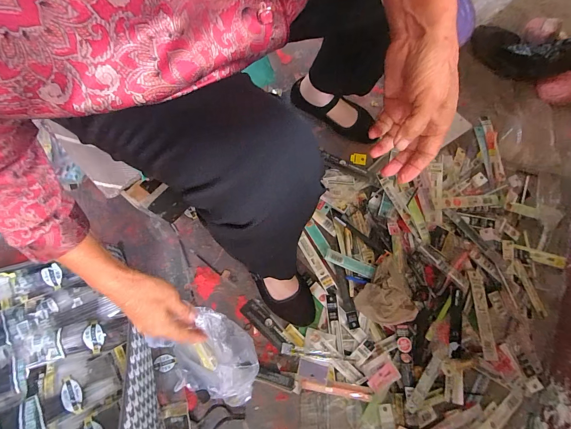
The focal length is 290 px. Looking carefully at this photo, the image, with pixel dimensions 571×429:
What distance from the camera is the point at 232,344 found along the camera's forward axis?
1.617 feet

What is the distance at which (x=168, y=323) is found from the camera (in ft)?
1.159

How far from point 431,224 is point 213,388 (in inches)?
21.32

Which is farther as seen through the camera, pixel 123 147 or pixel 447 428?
pixel 447 428

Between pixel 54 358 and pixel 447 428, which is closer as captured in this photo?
pixel 54 358

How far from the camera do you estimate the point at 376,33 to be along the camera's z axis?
545 millimetres

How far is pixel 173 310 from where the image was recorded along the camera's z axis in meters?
0.360

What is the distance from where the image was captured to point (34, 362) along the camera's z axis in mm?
478

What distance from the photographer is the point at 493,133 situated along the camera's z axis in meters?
0.736

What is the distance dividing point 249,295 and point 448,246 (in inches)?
17.36

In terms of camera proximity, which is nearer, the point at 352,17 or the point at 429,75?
the point at 429,75

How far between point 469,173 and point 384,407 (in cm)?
55.7

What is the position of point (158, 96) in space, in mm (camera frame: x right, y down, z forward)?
(-78, -73, 177)

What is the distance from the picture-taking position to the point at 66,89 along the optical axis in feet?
0.490

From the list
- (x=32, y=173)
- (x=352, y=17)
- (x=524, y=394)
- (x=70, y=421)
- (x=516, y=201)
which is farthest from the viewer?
(x=516, y=201)

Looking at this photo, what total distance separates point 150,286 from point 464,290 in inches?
23.52

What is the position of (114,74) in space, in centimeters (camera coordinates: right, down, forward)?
(-9.6, -7.8, 16.0)

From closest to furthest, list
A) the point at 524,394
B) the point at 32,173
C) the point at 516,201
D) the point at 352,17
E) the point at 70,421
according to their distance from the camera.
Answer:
the point at 32,173 → the point at 70,421 → the point at 352,17 → the point at 524,394 → the point at 516,201

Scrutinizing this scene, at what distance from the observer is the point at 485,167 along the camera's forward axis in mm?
720

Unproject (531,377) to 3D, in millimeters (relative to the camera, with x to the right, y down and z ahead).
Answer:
(534, 353, 620)

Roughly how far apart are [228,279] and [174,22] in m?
0.518

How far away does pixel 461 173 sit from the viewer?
27.59 inches

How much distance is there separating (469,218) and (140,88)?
69.7 cm
